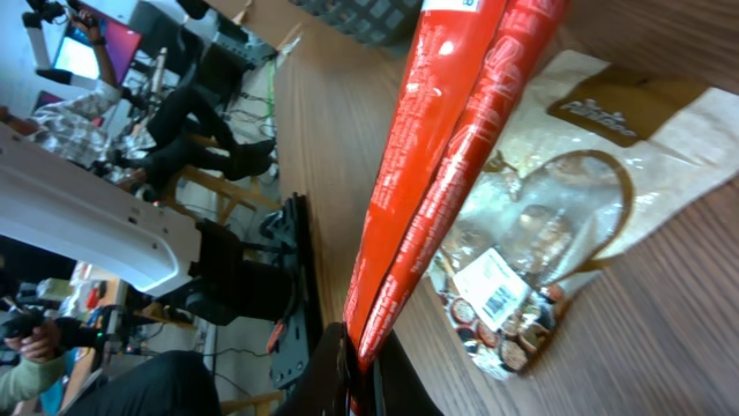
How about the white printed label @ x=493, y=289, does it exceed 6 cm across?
nope
